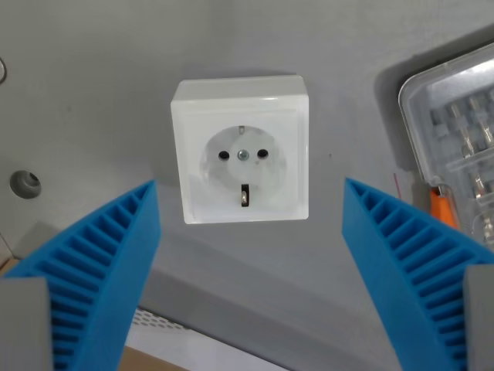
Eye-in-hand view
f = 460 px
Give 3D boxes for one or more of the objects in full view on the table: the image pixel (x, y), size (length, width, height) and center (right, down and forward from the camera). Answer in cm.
white power socket: [241, 144]; [6.1, 6.0, 5.0]; [-0.1, -2.0, 23.4] cm

